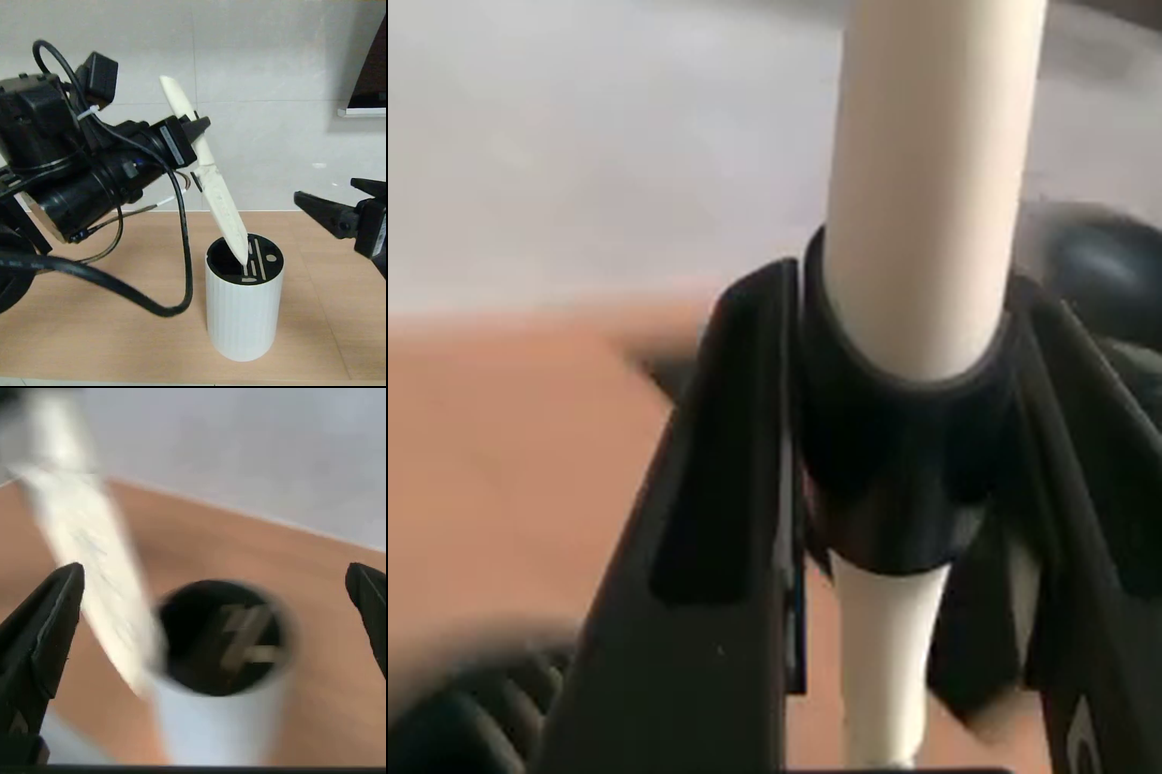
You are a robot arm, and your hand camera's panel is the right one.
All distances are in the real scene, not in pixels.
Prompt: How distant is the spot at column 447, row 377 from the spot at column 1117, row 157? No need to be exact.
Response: About 954 millimetres

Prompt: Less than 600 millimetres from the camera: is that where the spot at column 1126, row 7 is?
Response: No

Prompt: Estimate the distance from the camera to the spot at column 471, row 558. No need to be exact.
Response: About 603 millimetres

